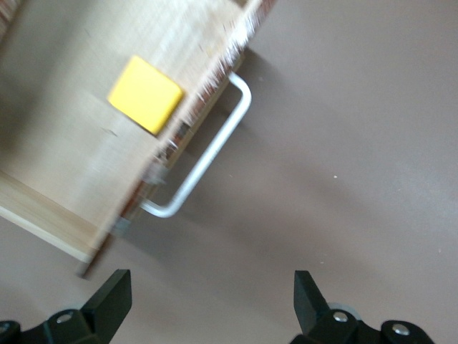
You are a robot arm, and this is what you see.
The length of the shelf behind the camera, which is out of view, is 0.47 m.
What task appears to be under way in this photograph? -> A robotic gripper appears to be working with an open drawer that holds an item.
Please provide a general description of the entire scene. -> An open wooden drawer with a pale metal handle extends from the upper left over a plain grey-brown surface. A yellow block with rounded corners lies inside the drawer. Two black gripper fingers are visible along the bottom edge of the image.
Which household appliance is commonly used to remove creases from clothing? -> An iron
Report the point-to-point distance between the yellow block at (144, 94) and the handle at (208, 153). Measure in cm. -> About 8.3 cm
Teleop here, how wide is the yellow block at (144, 94) so I can set the jaws, in cm? -> About 5.6 cm
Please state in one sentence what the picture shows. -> The picture shows a yellow block inside a light wooden drawer, with the two black fingers of a gripper in the foreground.
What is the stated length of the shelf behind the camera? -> 0.47 m
